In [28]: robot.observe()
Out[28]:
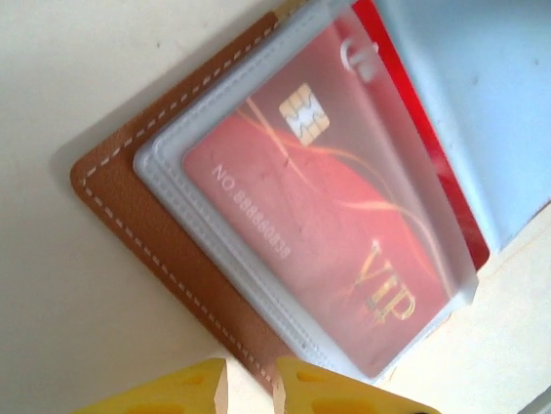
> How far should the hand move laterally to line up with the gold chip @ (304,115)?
right 12 mm
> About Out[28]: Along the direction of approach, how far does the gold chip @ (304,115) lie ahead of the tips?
21 mm
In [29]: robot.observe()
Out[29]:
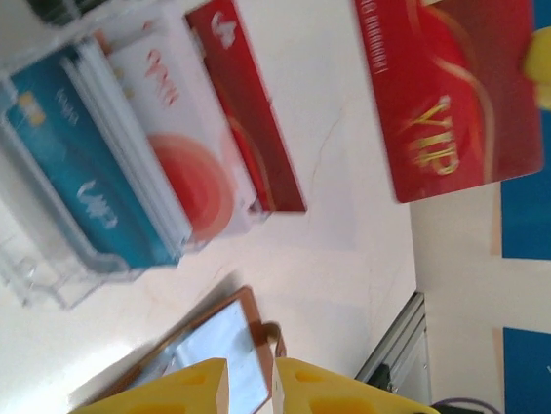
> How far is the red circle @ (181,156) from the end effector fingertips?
97 mm
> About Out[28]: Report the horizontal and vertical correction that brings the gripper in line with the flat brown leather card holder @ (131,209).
left 26 mm, up 41 mm
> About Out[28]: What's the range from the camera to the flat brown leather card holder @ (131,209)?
83 mm
